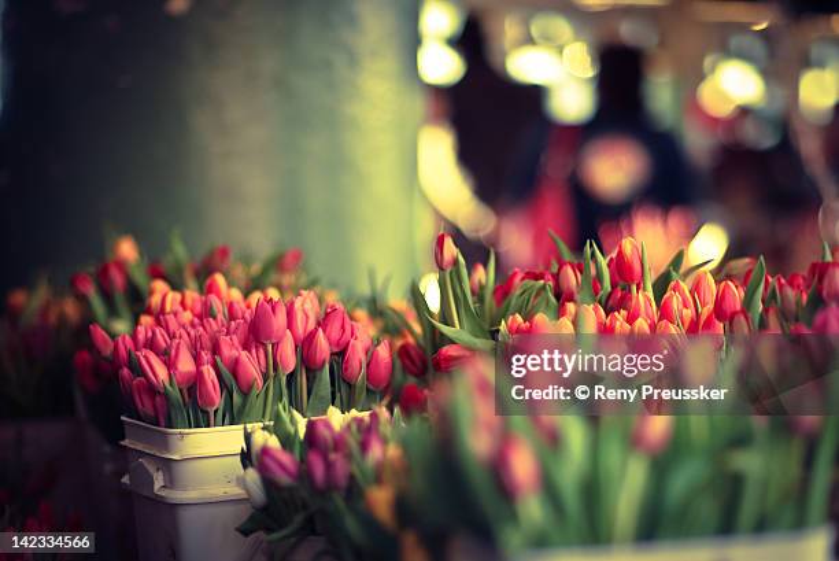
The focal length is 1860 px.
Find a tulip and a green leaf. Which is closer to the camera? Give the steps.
Tulip: at (518, 468), depth ≈ 151.6 cm
Green leaf: at (465, 338), depth ≈ 201.8 cm
Comparison: 151.6 < 201.8
Answer: tulip
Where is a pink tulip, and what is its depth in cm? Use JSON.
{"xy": [380, 366], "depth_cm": 211.9}
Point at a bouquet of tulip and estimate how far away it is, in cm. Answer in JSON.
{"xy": [241, 355], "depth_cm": 203.2}
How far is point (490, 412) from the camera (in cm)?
158.6
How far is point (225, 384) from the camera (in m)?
2.05
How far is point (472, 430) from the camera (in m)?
1.55
